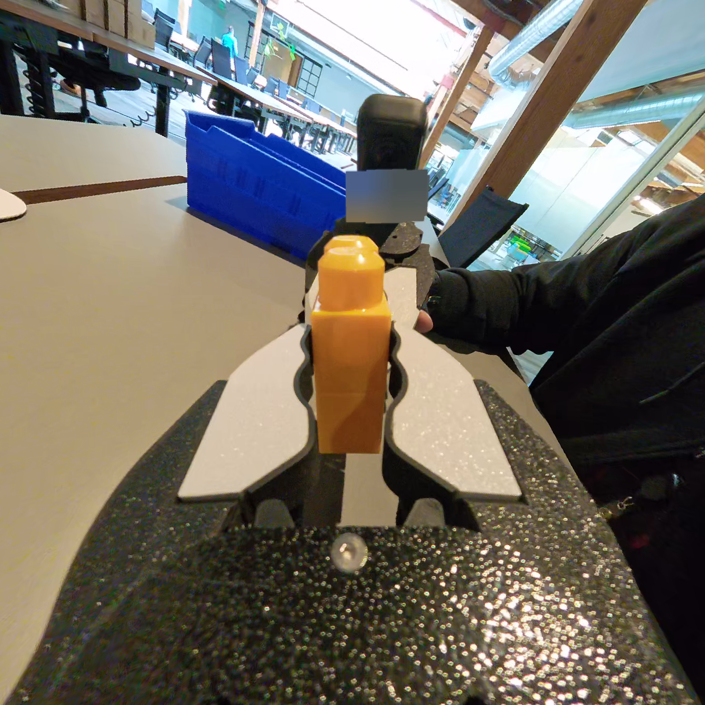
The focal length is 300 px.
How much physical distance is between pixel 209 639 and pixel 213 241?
1.244ft

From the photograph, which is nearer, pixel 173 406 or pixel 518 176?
pixel 173 406

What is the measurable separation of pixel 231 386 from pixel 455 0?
6.609 m

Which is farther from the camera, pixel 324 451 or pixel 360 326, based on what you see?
pixel 324 451

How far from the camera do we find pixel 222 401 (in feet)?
0.281

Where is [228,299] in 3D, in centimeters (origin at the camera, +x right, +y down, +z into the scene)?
(-11.7, -5.1, 28.0)

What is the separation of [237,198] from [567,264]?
44.0cm

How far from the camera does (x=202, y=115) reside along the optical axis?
1.177ft

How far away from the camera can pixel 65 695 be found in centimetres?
3.7

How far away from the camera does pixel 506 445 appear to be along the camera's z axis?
74 mm

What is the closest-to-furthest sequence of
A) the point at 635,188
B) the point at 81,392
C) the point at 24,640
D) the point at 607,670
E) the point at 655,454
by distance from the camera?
the point at 607,670 < the point at 24,640 < the point at 81,392 < the point at 655,454 < the point at 635,188

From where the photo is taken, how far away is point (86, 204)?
0.293m

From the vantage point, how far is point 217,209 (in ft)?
1.273

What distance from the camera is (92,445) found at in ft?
0.477

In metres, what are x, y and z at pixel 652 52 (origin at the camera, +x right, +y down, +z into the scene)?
(2.711, -2.715, 2.675)

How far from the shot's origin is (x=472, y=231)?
3.502ft

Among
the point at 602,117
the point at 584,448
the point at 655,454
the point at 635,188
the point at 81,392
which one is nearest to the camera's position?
the point at 81,392

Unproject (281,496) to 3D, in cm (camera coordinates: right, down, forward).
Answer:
(-1.6, 3.3, 6.9)

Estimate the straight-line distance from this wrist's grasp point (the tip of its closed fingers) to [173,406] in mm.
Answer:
120

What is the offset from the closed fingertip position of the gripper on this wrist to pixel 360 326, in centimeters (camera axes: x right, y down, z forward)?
(0.3, 0.0, -3.1)

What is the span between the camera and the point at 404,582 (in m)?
0.047

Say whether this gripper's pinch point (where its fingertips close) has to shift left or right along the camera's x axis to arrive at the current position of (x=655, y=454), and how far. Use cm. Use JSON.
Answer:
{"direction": "right", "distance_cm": 26.1}

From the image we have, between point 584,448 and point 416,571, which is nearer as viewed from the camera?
point 416,571

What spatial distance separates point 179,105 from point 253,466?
18.868 ft

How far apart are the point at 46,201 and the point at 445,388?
1.269 ft

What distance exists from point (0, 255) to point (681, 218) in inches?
23.05

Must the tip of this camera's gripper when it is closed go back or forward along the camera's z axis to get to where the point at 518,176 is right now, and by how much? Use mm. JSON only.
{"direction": "forward", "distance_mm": 1325}
